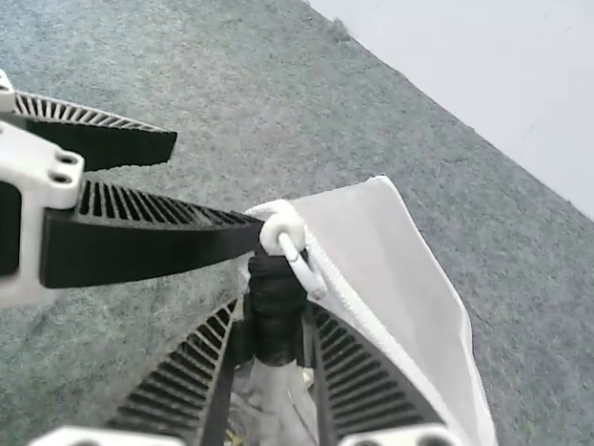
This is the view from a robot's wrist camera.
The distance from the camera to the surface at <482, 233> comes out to 0.37 metres.
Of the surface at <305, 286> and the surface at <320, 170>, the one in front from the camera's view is the surface at <305, 286>.
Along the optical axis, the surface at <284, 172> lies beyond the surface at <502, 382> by 0.10 metres.
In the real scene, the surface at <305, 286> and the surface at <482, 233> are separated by 0.30 metres, point to point.
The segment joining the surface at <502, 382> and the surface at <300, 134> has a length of 0.28 metres.
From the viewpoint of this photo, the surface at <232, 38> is 0.50 metres away.
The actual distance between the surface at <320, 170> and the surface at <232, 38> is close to 0.21 metres.
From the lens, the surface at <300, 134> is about 0.43 metres away.
